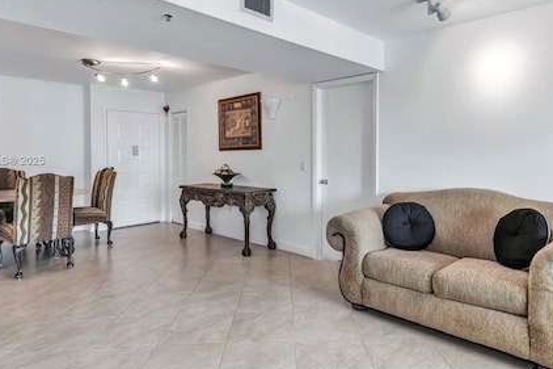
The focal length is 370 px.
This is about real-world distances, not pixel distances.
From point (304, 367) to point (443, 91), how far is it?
98.8 inches

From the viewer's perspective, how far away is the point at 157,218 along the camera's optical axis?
22.1 ft

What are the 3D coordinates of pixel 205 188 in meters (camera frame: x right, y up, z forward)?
(-0.94, -0.04, 5.05)

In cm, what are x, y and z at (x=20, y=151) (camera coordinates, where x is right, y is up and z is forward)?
(-365, 49, 550)

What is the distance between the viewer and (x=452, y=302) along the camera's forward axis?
2294mm

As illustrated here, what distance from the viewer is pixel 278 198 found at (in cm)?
477

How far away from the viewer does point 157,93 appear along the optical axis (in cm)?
653

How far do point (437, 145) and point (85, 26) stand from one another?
2.90 meters

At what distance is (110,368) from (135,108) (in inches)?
193

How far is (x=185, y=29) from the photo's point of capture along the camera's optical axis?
2422 mm

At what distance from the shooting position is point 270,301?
10.1 ft

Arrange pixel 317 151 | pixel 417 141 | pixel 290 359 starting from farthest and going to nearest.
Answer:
1. pixel 317 151
2. pixel 417 141
3. pixel 290 359

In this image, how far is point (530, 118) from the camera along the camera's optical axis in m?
2.71

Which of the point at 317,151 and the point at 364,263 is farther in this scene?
the point at 317,151

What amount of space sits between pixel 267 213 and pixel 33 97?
386 centimetres

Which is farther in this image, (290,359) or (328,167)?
(328,167)

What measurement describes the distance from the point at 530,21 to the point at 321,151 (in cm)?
231

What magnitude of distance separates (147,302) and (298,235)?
1.97m

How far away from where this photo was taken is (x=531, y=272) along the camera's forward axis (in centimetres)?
201

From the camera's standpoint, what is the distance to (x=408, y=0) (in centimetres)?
257

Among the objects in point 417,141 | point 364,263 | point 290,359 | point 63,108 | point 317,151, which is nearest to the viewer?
point 290,359

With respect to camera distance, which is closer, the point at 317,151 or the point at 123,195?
the point at 317,151

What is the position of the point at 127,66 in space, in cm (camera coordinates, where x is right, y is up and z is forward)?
(-186, 150, 469)
